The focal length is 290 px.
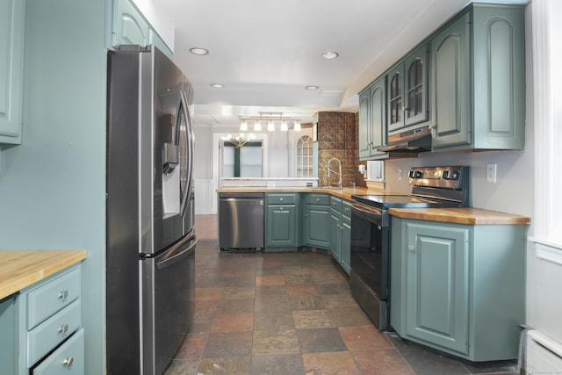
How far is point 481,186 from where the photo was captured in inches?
78.7

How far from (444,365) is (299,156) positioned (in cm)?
590

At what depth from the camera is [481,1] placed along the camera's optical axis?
1687 mm

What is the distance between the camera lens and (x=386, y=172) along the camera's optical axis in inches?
137

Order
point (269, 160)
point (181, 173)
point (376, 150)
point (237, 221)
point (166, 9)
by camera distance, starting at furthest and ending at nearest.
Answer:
point (269, 160)
point (237, 221)
point (376, 150)
point (166, 9)
point (181, 173)

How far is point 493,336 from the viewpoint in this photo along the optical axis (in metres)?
1.64

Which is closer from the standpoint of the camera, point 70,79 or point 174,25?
point 70,79

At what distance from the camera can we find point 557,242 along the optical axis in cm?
148

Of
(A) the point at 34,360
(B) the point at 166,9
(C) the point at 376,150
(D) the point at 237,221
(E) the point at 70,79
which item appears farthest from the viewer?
(D) the point at 237,221

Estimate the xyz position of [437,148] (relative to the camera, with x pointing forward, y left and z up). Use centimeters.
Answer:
(201, -109, 27)

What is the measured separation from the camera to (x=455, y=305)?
1.67 meters

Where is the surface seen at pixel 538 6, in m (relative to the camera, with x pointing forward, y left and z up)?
(1.59, -1.41, 0.99)

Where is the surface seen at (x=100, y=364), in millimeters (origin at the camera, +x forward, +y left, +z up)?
(1347, 836, -818)

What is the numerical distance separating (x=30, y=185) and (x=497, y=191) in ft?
8.45

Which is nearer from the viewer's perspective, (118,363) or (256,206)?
(118,363)

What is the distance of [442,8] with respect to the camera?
5.96 feet

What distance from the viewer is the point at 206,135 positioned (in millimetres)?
7426

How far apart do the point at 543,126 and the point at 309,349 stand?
1.86m

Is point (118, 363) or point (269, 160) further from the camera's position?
point (269, 160)

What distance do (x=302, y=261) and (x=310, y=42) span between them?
2501mm

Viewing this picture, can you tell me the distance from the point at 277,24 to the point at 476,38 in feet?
4.38

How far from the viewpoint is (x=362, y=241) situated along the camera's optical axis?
235 cm

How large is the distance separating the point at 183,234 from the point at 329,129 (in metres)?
3.55
